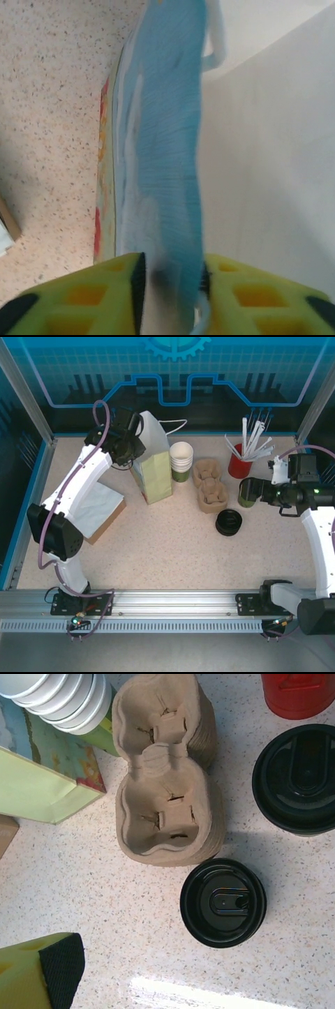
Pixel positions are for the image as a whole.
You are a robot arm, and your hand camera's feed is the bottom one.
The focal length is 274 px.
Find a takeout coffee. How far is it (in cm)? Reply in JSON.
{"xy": [311, 778], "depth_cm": 20.4}
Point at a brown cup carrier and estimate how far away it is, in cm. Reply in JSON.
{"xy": [167, 806], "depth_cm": 32.0}
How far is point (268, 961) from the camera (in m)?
0.31
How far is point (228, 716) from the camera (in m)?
0.37
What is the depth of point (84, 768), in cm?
39.0
